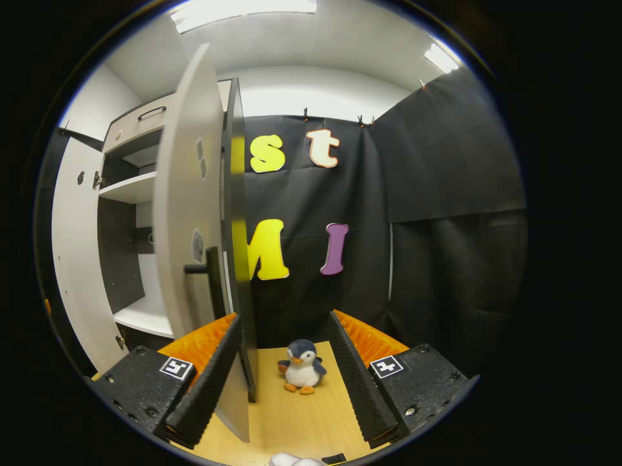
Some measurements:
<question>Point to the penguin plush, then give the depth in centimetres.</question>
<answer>(x=302, y=375), 42.9 cm</answer>
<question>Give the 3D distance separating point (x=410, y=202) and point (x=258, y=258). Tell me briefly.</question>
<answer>Best guess: 77.3 cm.</answer>
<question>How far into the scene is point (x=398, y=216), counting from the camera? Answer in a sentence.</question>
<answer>The depth is 91.8 cm.</answer>
